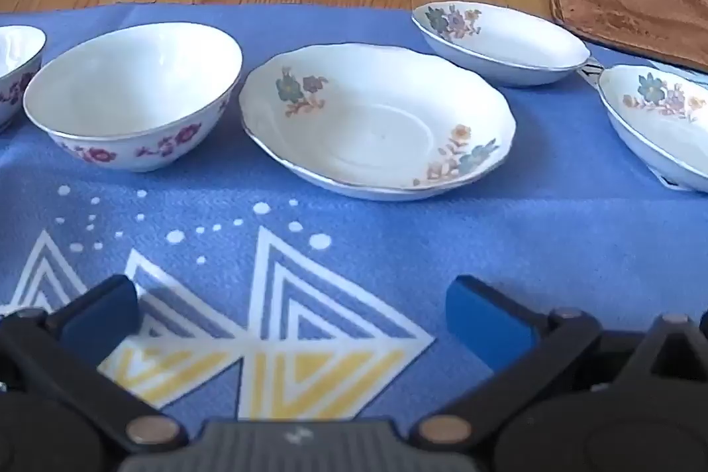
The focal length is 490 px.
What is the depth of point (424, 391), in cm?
12.4
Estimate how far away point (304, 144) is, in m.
0.21
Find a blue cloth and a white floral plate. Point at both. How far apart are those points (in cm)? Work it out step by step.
Blue cloth: at (254, 266), depth ≈ 16.0 cm
White floral plate: at (369, 122), depth ≈ 22.4 cm
Gap in the image plane ≈ 7.1 cm
Depth gap = 22.4 − 16.0 = 6.4 cm
Straight-line distance = √(gap in the image plane² + depth gap²) = √(7.1² + 6.4²) = 9.6 cm
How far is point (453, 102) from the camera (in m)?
0.22
